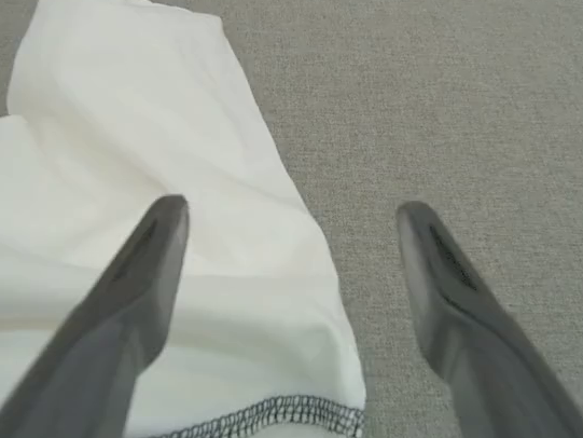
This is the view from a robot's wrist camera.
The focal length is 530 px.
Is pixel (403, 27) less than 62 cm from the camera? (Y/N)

Y.

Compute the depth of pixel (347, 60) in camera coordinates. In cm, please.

The camera is 27.8 cm from pixel (347, 60).

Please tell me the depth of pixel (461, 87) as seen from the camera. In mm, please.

Approximately 271 mm.

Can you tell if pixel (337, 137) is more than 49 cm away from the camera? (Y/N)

N.

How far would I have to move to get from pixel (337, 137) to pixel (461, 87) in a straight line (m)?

0.077 m

